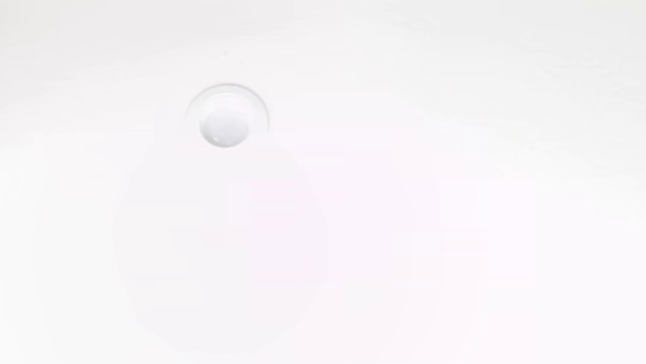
Input: i need the depth for the point at (126, 337)
Output: Approx. 19.9 in.
Input: Find the distance between the point at (42, 16) and the camera.
Output: Approx. 22.0 in.
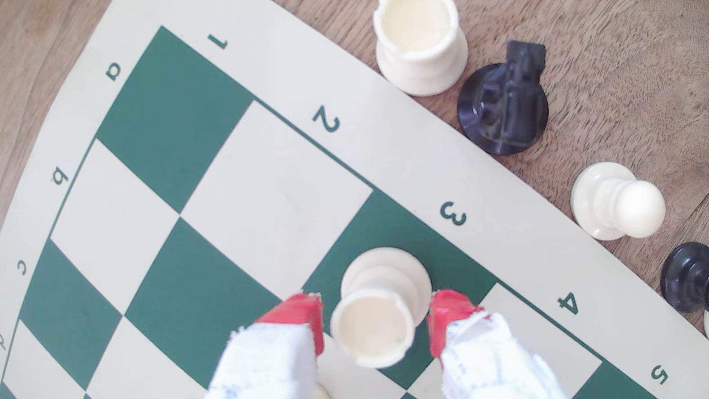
Input: i need the depth for the point at (213, 207)
Output: Approx. 5.5 in.
Input: Find the distance between the point at (693, 70) and the camera.
Output: Approx. 4.7 in.
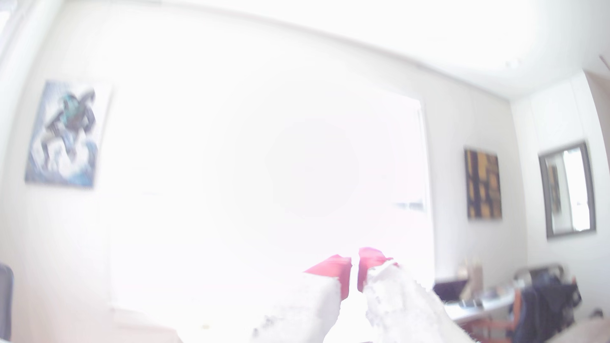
Input: i need the depth for the point at (446, 115)
Output: Approx. 69.3 in.
Input: Find the distance between the point at (37, 80) and the camera.
Output: Approx. 38.9 in.
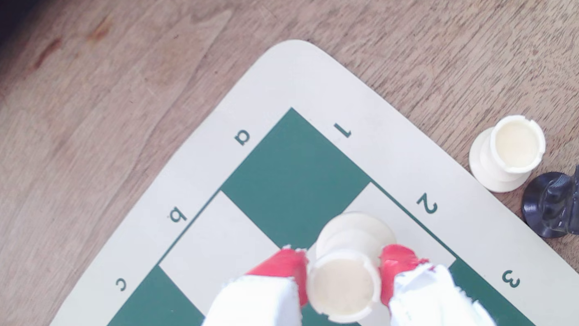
Input: i need the depth for the point at (445, 215)
Output: Approx. 6.1 in.
Input: Find the distance between the point at (524, 309) and the camera.
Output: Approx. 5.6 in.
